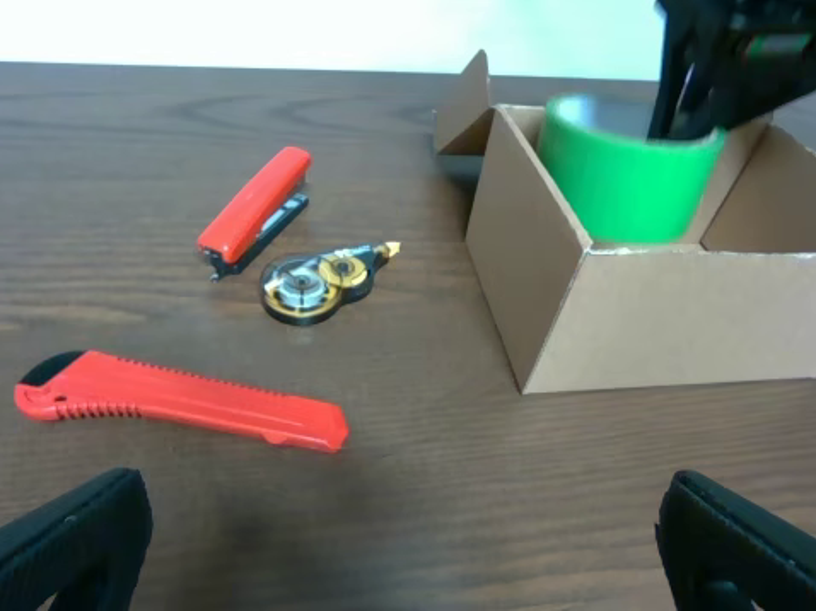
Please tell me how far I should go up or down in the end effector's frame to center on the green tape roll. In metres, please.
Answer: 0.009 m up
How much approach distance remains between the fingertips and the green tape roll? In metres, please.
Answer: 0.203 m
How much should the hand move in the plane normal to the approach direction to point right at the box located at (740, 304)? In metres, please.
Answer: 0.162 m right; 0.043 m down
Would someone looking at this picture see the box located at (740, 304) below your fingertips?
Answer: no
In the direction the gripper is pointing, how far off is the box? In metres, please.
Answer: 0.165 m
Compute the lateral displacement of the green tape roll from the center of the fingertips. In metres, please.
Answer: 0.113 m right
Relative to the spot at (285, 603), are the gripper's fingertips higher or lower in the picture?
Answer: higher
